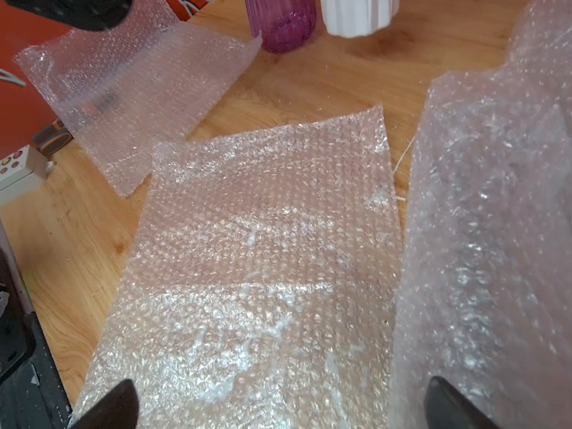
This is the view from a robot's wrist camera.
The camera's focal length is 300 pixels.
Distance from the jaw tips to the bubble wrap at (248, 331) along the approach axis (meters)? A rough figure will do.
~0.15 m.
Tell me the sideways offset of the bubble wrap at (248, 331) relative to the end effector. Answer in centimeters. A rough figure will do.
3 cm left.
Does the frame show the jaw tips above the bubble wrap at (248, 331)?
No.
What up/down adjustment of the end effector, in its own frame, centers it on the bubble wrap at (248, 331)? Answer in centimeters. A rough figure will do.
12 cm down.
